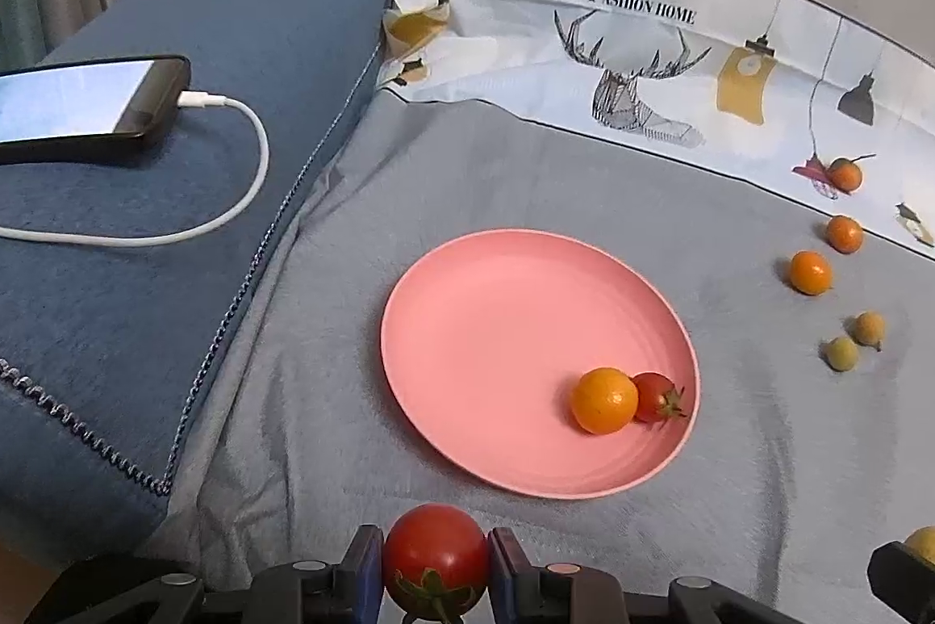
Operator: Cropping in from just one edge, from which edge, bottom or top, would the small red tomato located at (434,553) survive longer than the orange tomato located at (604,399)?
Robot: top
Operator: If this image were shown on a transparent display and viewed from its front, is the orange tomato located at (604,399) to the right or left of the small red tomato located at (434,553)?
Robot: right
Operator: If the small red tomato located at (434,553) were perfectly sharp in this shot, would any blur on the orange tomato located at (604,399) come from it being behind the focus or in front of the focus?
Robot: behind the focus
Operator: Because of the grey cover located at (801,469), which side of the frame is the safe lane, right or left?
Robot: left
